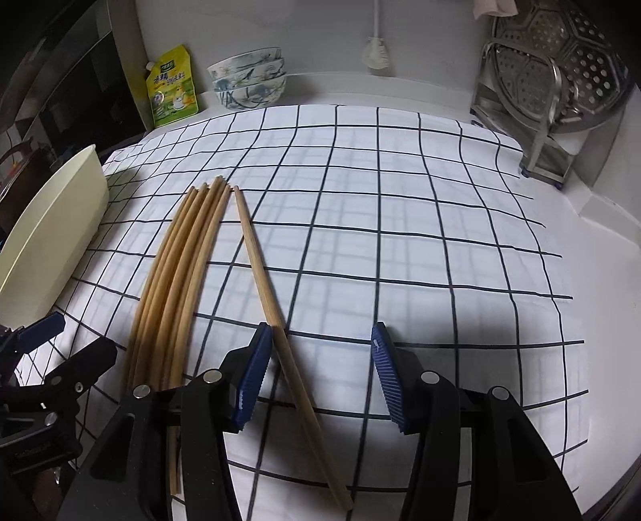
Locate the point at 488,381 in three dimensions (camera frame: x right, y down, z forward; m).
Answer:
(0.092, 0.060, 0.103)

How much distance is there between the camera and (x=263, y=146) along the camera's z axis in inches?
9.74

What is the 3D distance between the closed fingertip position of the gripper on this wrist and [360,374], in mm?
27

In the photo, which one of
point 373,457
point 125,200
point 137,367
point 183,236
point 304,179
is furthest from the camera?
point 125,200

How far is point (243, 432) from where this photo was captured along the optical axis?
10.1cm

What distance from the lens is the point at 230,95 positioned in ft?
0.884

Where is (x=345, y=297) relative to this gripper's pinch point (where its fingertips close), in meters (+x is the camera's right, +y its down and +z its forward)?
(0.013, -0.023, 0.011)

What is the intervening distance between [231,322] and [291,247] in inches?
2.48

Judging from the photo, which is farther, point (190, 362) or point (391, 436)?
point (190, 362)

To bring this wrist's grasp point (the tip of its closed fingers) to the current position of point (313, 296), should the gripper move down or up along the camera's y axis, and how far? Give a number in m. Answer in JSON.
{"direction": "up", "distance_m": 0.023}

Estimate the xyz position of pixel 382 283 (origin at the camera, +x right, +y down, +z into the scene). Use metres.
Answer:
(0.036, 0.006, 0.143)

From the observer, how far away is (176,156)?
0.263 metres

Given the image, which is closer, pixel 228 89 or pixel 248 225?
pixel 248 225

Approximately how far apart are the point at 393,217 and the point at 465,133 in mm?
157

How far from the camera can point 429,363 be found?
115mm

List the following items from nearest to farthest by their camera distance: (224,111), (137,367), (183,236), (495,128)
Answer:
(137,367) < (183,236) < (495,128) < (224,111)

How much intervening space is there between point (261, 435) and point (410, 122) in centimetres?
30.2

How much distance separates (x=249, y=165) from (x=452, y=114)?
35.1 cm

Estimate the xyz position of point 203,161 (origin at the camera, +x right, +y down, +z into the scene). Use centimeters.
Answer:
(-13.9, -13.1, 24.4)

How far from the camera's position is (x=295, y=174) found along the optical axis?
209 mm

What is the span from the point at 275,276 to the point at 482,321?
0.131 metres

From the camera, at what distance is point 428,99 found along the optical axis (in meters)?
0.335

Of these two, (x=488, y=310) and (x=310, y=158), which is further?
(x=310, y=158)

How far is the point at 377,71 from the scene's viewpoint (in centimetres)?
31.7

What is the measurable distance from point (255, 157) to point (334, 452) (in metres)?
0.262

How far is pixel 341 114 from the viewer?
23.9 cm

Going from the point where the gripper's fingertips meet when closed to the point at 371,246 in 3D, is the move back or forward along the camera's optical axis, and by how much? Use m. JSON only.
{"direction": "forward", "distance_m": 0.030}
